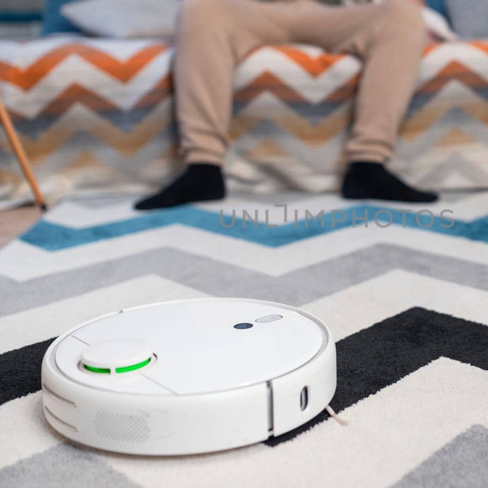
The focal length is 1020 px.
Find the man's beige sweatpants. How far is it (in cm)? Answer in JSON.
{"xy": [292, 23], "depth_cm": 254.8}
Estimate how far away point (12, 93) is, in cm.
242.9
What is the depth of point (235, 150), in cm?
253.6
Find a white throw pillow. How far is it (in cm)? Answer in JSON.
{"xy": [126, 14], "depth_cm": 268.4}
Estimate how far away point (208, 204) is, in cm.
241.9
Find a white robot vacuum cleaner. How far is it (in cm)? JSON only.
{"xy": [188, 376], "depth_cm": 139.6}
